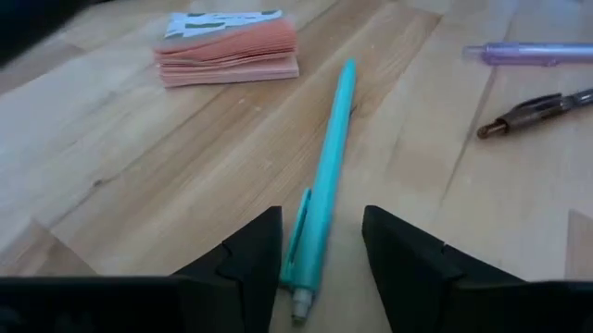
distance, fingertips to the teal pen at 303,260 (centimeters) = 1.8
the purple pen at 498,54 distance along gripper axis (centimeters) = 10.0
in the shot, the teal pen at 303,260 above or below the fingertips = below
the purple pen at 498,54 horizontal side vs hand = right
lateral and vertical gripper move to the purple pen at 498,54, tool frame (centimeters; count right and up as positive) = [11.3, 6.0]
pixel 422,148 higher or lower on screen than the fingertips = higher
